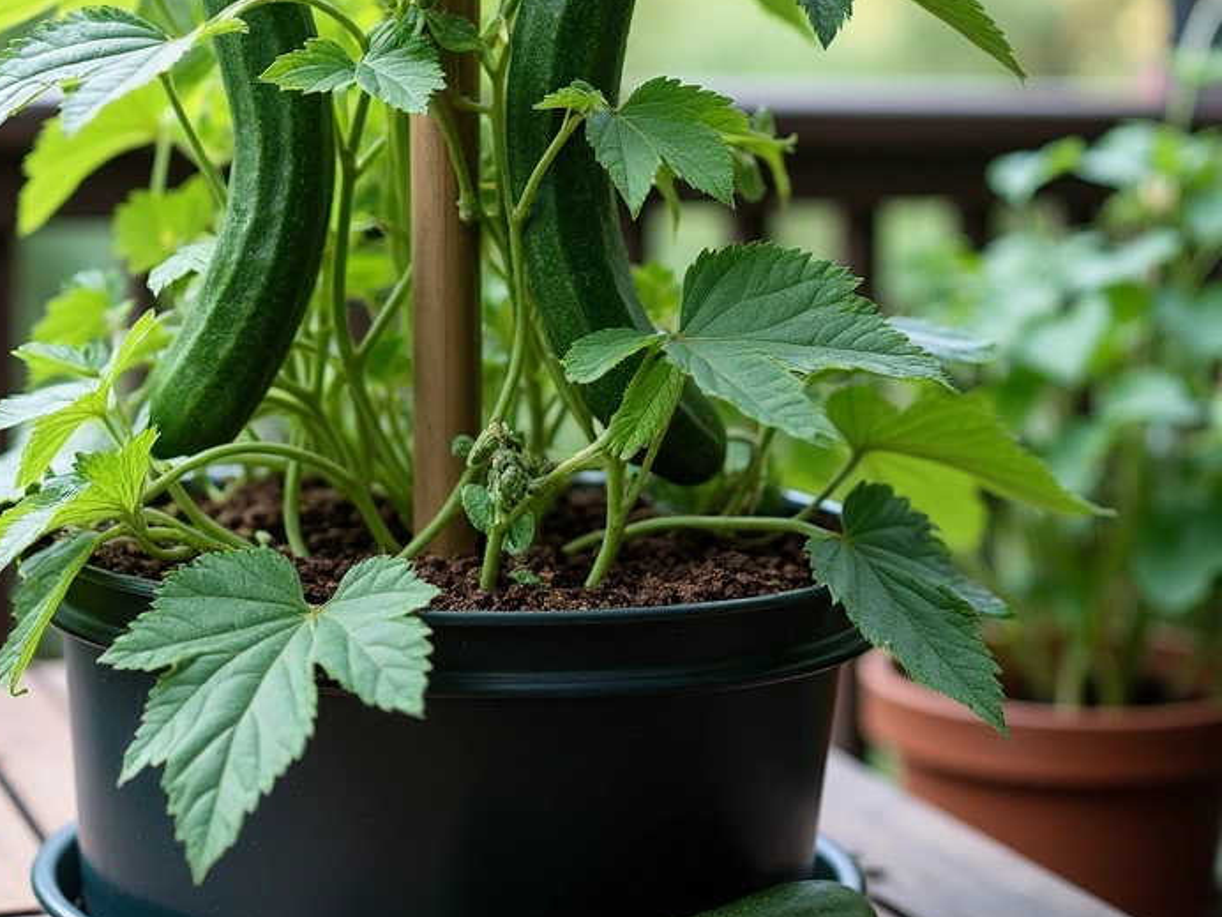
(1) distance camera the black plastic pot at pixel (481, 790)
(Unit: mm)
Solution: 986 mm
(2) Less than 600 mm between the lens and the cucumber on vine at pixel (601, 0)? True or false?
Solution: false
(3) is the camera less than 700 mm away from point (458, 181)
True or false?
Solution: false
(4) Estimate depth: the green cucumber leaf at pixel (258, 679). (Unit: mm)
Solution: 919 mm
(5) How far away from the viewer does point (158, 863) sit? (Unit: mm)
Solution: 1029 mm
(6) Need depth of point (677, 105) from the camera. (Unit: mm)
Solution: 994 mm
